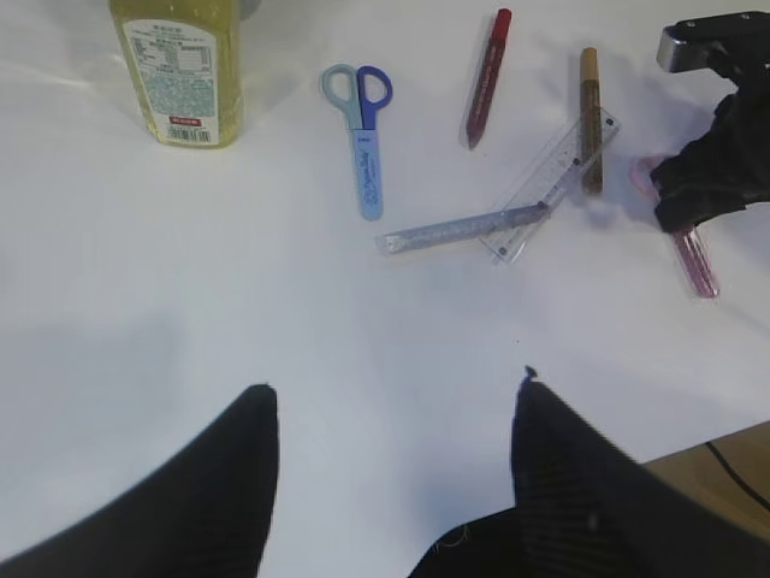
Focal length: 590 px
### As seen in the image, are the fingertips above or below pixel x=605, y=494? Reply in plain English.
The fingertips appear above pixel x=605, y=494 in the image.

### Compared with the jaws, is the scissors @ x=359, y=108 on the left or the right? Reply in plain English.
In this image, the scissors @ x=359, y=108 sits on the gripper's left.

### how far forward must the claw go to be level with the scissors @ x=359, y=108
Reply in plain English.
Projected onto the approach axis, the distance from the fingertips to the scissors @ x=359, y=108 comes to 348 mm.

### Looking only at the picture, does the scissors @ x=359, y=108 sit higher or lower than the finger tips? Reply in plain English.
In the picture, the scissors @ x=359, y=108 appears higher than the finger tips.

